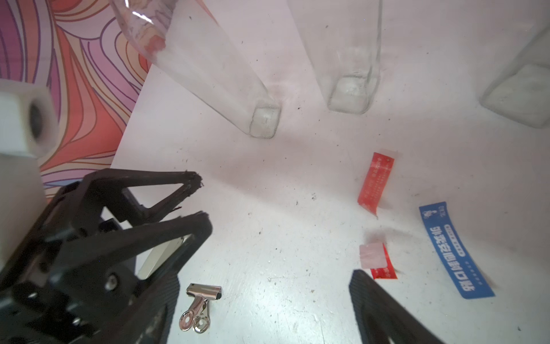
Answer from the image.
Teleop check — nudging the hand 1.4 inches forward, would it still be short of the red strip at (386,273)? Yes
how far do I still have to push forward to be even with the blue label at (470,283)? 1.8 inches
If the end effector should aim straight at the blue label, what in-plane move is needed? Right 6.8 inches, down 2.5 inches
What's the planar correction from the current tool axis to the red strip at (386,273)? Right 4.8 inches, down 3.3 inches
